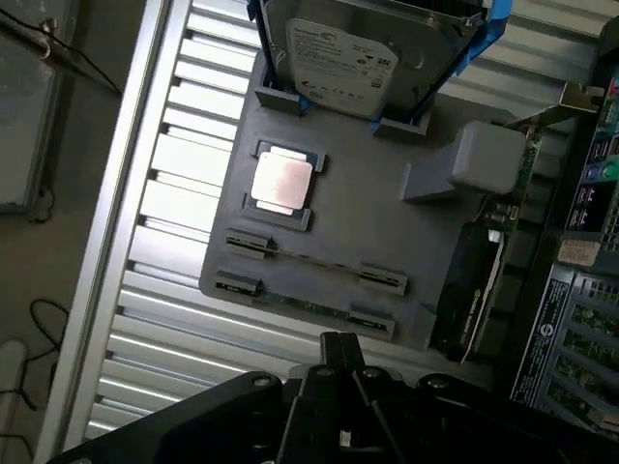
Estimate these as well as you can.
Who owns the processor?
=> Can't tell from the photo
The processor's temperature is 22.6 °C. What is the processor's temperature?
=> 22.6 °C
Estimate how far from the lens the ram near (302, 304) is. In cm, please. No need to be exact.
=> 31
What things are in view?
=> A hard drive, a CPU, two RAM sticks, a graphics card, a grey holder, a slatted metal surface, cables, part of a computer and a black gripper.
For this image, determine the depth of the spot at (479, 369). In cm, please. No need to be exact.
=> 32
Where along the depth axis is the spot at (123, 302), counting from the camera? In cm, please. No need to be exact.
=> 33
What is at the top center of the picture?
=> A hard drive
